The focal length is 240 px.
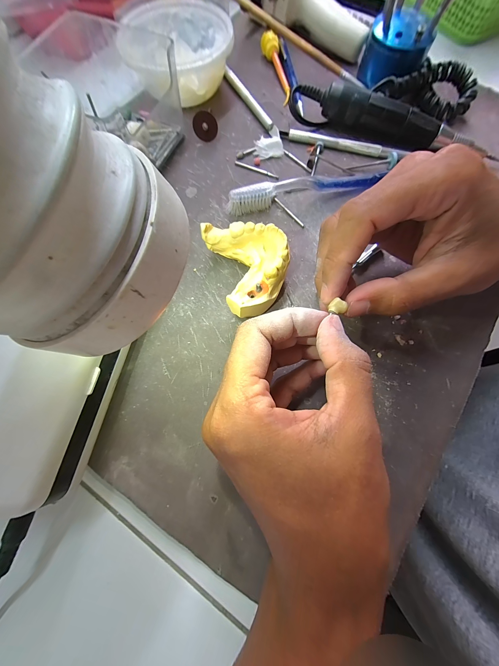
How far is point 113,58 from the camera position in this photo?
200mm

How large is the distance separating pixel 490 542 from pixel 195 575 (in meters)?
0.193

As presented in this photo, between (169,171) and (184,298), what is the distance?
0.131m

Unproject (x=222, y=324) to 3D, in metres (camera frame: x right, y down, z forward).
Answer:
(-0.021, -0.006, 0.181)

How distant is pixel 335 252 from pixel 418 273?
0.046 meters

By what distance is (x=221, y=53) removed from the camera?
0.205 metres

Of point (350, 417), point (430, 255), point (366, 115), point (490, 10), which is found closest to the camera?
point (350, 417)

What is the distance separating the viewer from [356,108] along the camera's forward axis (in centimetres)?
21.2

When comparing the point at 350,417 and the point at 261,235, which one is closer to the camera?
the point at 350,417

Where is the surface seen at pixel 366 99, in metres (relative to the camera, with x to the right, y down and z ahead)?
(0.102, -0.204, 0.207)

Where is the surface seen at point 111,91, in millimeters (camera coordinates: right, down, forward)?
(-131, -230, 224)

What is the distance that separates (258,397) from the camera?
95mm

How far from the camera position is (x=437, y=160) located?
103 millimetres

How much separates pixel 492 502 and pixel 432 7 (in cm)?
51.9

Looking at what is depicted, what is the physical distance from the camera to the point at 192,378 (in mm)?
170

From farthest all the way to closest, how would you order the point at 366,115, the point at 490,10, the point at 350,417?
the point at 490,10
the point at 366,115
the point at 350,417

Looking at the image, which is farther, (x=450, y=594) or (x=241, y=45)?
(x=241, y=45)

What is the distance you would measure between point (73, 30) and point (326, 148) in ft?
0.756

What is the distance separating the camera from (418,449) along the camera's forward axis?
157 millimetres

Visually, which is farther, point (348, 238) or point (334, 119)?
point (334, 119)

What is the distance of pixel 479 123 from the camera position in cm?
24.2

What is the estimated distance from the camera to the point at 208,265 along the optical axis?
0.195 m
